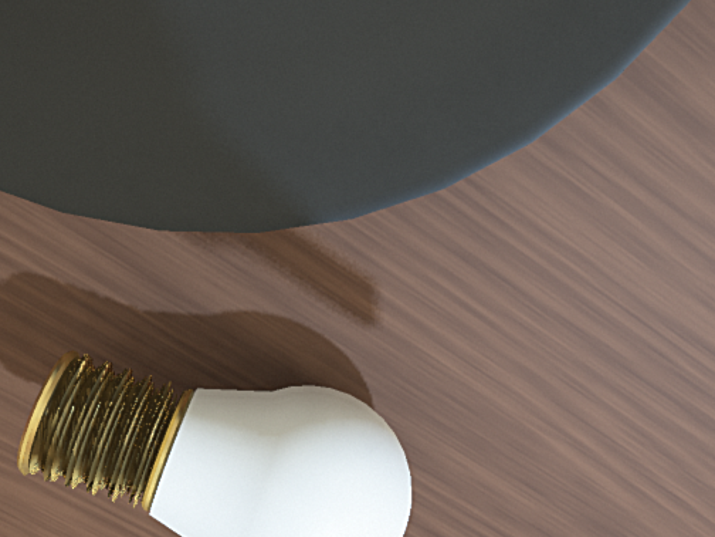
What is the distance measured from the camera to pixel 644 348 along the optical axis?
0.178 metres

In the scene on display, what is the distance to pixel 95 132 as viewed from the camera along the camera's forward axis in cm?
14.8

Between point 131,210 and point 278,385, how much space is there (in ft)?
0.189

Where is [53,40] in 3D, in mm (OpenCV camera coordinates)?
(-53, -40, 149)

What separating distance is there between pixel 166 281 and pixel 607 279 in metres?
0.094

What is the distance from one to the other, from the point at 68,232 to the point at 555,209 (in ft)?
0.331

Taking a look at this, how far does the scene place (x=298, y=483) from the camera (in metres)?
0.148

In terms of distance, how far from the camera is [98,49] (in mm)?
150

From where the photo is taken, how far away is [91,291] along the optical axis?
0.178 m

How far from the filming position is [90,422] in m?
0.157

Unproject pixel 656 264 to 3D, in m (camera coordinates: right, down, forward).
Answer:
(0.064, -0.001, 0.171)

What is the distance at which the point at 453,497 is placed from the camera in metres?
0.194

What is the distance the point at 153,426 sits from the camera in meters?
0.158

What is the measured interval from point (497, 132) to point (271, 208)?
0.041 meters
